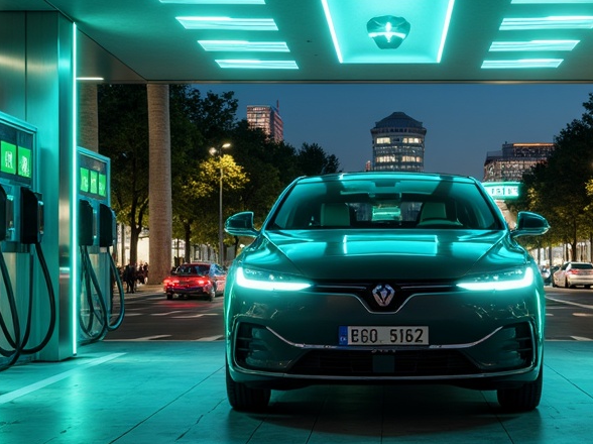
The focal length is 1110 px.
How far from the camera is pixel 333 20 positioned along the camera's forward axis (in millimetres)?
13704

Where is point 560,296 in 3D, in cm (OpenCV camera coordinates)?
(1038, 293, 4318)

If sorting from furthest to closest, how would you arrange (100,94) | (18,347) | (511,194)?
(100,94), (511,194), (18,347)

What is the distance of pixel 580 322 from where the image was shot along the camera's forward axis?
77.1 feet

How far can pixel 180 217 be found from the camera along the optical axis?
60.5 meters

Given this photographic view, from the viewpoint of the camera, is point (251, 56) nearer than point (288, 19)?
No

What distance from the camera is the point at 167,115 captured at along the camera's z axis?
42.6 meters

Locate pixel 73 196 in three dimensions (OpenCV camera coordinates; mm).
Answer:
(-2648, -314, 13421)

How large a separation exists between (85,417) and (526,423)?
10.8 ft

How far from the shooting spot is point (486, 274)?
742cm

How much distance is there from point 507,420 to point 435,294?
1410 millimetres

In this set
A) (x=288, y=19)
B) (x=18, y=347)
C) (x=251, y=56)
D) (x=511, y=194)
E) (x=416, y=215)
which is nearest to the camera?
(x=416, y=215)

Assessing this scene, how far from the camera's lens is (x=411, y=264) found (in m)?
7.45

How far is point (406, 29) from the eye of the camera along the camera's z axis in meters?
14.1

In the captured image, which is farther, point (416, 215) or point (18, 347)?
point (18, 347)

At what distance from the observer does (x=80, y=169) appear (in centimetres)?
1402

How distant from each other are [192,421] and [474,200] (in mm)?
2910

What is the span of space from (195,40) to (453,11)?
3826 millimetres

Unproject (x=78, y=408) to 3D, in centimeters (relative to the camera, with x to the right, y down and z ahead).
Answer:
(-173, 148, 909)

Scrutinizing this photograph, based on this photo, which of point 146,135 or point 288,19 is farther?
point 146,135

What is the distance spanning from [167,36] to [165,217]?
28741 millimetres

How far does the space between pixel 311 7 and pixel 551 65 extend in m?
5.45

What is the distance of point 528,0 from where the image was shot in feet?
40.3
